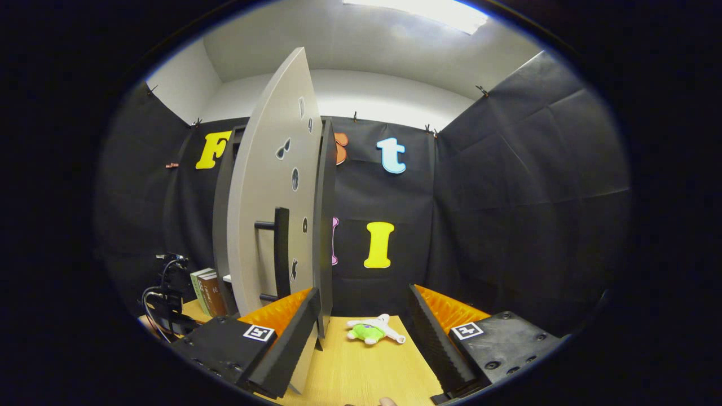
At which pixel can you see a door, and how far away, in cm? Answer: <276, 197>, 23.9 centimeters
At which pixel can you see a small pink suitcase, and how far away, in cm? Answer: I can't answer that: there isn't a small pink suitcase in the photo.
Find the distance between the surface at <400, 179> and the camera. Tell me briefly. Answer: Roughly 110.2 centimeters.
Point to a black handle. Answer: <280, 254>
